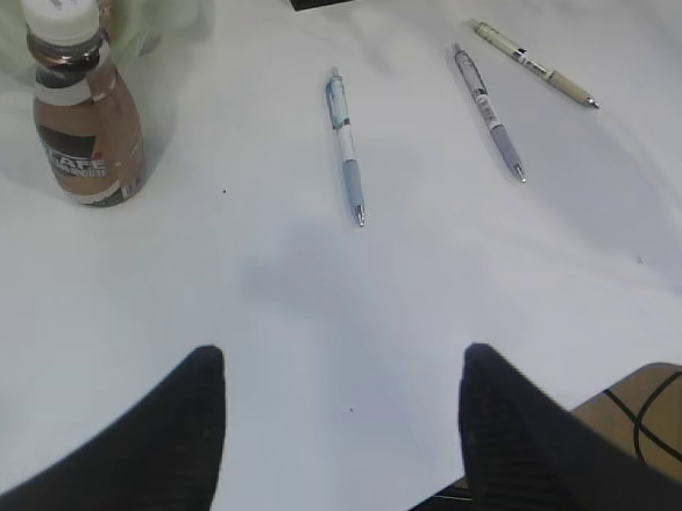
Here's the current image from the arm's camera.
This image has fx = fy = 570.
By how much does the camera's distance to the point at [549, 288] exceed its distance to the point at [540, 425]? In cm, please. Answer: 37.1
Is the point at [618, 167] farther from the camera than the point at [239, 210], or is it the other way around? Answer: point at [618, 167]
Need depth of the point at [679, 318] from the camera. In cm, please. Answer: 47.7
